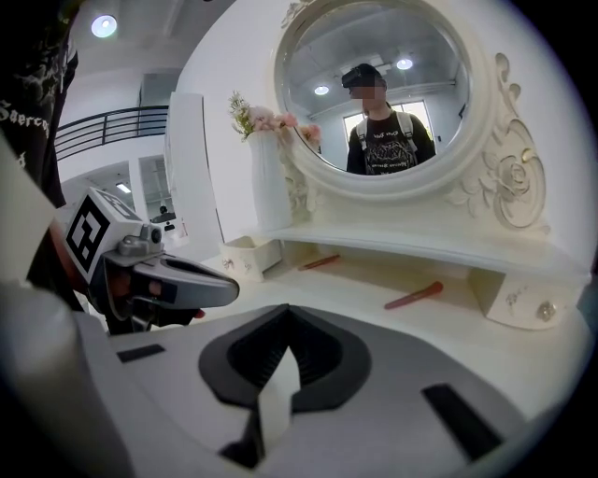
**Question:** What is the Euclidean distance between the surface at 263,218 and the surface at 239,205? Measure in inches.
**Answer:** I get 17.0 inches.

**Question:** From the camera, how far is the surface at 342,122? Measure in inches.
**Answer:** Approximately 113.1 inches.

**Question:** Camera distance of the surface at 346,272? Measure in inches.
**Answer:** Depth: 11.0 inches.

